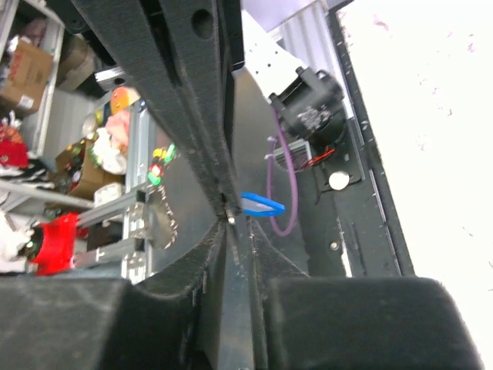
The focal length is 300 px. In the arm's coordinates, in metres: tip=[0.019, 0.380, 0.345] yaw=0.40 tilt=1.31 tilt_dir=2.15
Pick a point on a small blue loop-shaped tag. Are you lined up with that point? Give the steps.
Small blue loop-shaped tag: at (252, 204)
Spot straight below the gripper: (377, 277)
Offset right in the picture: about -0.002 m
Offset up in the picture: about 0.017 m
Picture right, in the arm's axes = (cos(yaw), sin(yaw)) = (cos(0.40), sin(0.40)) = (0.921, 0.389)
Picture up, in the arm's axes = (-sin(yaw), cos(yaw)) = (-0.389, 0.921)
Move = offset right * picture right + offset up * picture up = -0.002 * (0.921, 0.389) + 0.017 * (-0.389, 0.921) = (-0.008, 0.015) m
Target = tip + move = (0.019, 0.380) + (-0.008, 0.015) = (0.011, 0.395) m
Length of the move = sqrt((-0.008)^2 + 0.015^2) = 0.017 m
Lined up (within 0.02 m)? 0.017 < 0.02, so yes
